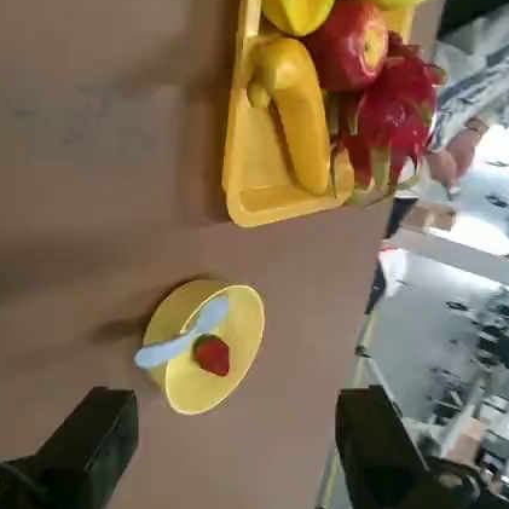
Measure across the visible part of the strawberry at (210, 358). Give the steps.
Real size ≈ 3.2 cm
Edges: (205, 370), (220, 339)
Size in the image = √((220 − 205)² + (370 − 339)²) = 34 px
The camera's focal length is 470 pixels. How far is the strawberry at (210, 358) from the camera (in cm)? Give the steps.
Distance from the camera = focal length × real size ÷ size in the image = 470 × 3.2 ÷ 34 = 44.2 cm
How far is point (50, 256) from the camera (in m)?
0.302
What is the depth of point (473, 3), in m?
0.800
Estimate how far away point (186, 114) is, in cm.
35.2
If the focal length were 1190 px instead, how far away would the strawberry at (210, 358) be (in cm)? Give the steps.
Distance from the camera = focal length × real size ÷ size in the image = 1190 × 3.2 ÷ 34 = 112.0 cm
